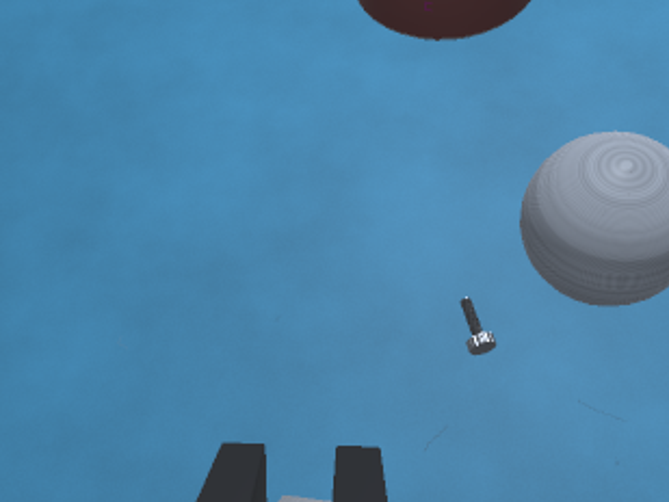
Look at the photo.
Of the bolt at pixel <477, 338> and the surface at <159, 191>, the more remote from the camera is the surface at <159, 191>.
The camera's distance to the ball at pixel <611, 219> comes out to 9 inches.
The distance from the camera to the surface at <568, 440> is 10 inches.
Looking at the surface at <299, 436> and the surface at <369, 226>, the one further back is the surface at <369, 226>.
The camera is separated from the surface at <382, 59> by 14 inches.
Relative to the camera, the surface at <193, 68> is deeper than the surface at <492, 197> by 2 inches.
